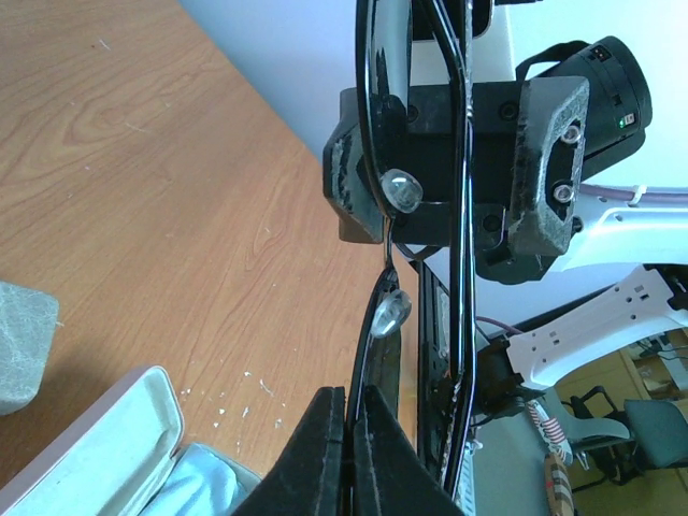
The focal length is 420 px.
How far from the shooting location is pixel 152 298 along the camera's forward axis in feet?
1.122

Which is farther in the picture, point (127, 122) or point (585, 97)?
point (127, 122)

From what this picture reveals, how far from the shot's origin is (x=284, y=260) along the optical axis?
1.656ft

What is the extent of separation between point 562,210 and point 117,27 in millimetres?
516

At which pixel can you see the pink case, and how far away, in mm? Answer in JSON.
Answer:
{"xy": [102, 446], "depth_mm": 245}

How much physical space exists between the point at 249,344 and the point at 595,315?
1.237ft

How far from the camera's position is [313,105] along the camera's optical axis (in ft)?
2.308

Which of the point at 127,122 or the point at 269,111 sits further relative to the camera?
the point at 269,111

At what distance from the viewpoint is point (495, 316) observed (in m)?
0.914

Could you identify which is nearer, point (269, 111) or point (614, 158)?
point (614, 158)

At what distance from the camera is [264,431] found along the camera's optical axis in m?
0.367

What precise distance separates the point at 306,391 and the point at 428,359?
286mm

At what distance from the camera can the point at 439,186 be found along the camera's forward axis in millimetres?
179

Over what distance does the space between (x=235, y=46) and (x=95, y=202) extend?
434mm

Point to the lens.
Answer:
[385, 106]

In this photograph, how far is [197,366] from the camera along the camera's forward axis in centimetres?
34.5

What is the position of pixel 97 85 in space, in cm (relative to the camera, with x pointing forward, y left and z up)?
(40.1, 23.5, 16.8)

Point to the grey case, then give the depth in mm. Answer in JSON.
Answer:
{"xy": [19, 344], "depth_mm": 225}

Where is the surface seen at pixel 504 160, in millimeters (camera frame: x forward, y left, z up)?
(176, -69, 41)

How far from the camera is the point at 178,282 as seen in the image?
370 millimetres
